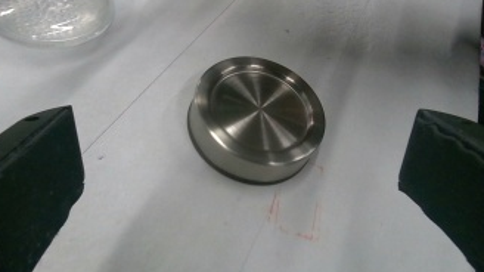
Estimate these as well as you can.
Check whether the lid measures more than 30 mm from side to side. Format: JSON Answer: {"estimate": true}
So how far away from us is the lid in this picture in mm? Format: JSON Answer: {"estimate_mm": 163}
